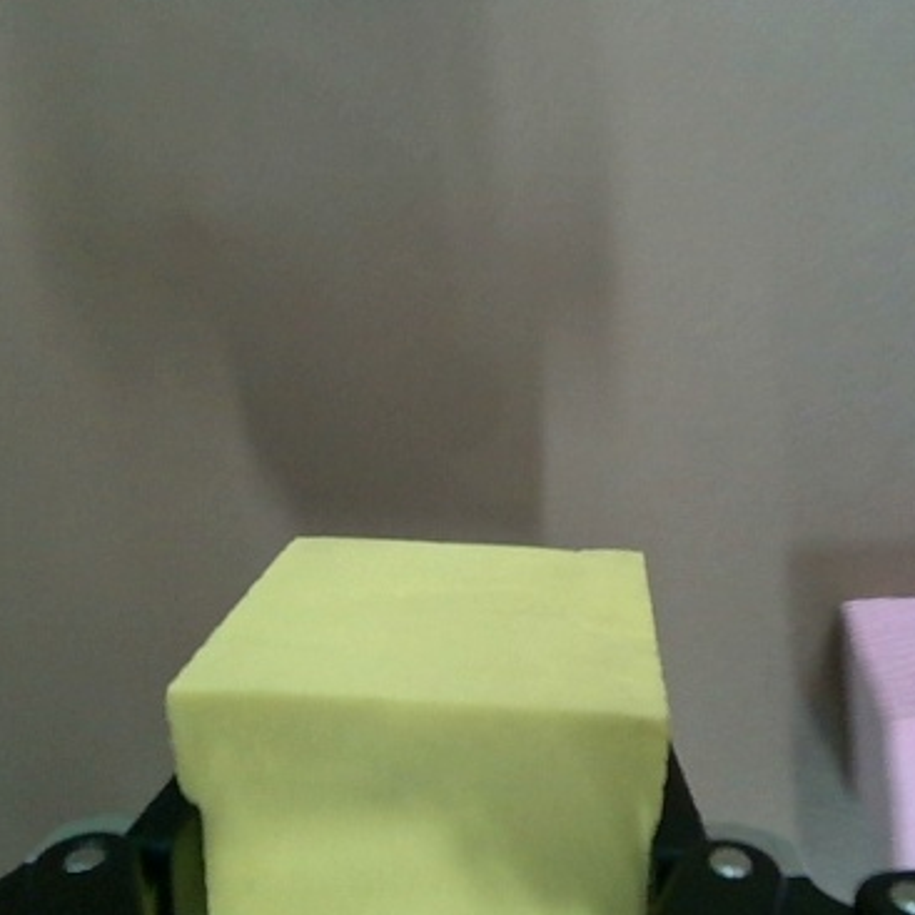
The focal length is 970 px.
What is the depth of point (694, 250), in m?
0.238
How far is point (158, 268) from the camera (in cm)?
26.2
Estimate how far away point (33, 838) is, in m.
0.319
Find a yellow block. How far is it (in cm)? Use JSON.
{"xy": [420, 726], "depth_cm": 11.8}
